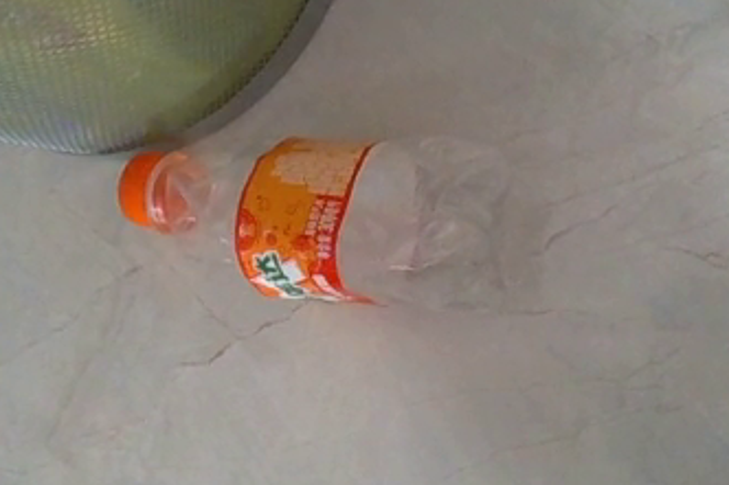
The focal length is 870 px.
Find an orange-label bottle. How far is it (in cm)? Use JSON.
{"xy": [297, 196], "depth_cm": 28.2}
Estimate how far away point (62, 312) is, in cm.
38.2
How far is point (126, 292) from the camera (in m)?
0.369
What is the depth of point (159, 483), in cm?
35.4
